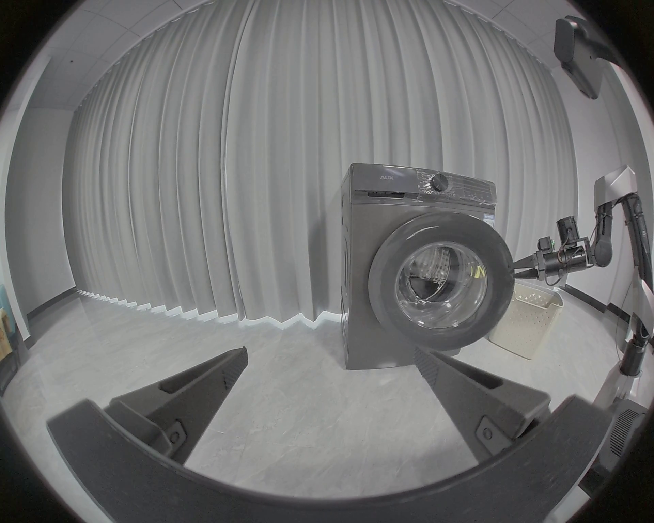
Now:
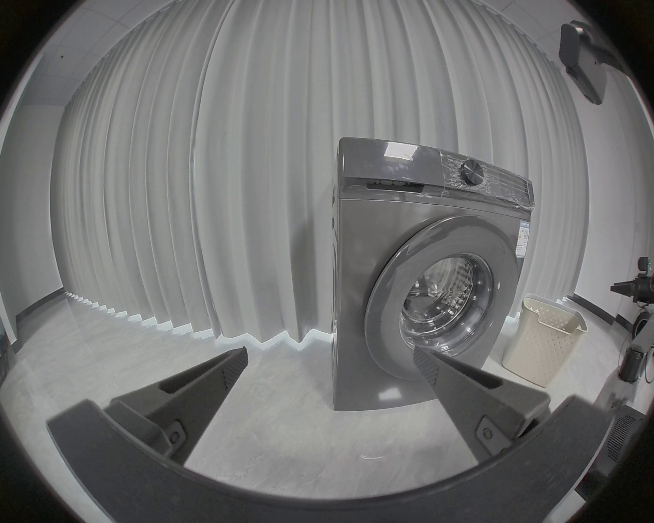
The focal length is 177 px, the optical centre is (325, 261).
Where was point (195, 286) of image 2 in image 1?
[223, 275]
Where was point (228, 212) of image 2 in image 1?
[255, 212]
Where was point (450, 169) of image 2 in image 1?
[423, 181]
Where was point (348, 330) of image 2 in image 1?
[358, 292]
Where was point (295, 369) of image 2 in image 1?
[311, 341]
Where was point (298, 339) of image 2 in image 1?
[313, 319]
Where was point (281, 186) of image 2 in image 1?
[301, 192]
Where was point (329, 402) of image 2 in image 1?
[342, 364]
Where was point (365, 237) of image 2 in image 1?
[367, 227]
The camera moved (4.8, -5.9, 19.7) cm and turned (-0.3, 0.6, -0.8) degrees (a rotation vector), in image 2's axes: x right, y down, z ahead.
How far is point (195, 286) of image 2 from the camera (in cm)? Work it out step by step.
In image 1: (223, 275)
Lens distortion: too large to triangulate
Estimated depth ≈ 83.3 cm
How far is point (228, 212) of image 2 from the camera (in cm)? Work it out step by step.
In image 1: (255, 212)
Lens distortion: too large to triangulate
Estimated depth ≈ 73.8 cm
